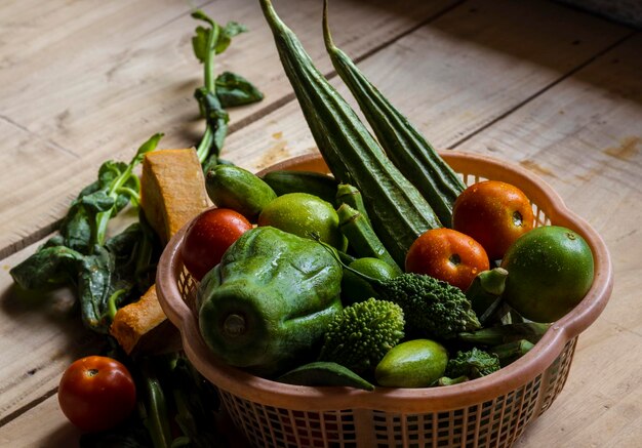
In reality, the green lime @ (548,273) is six centimetres wide.
A string stretched from the red tomato @ (447,256) to the green lime @ (548,273) would measure eight centimetres.
Measured end to end, the basket rim @ (396,396) is approximately twenty-nine centimetres.
The real-world length of the red tomato @ (447,256) comes to approximately six centimetres.
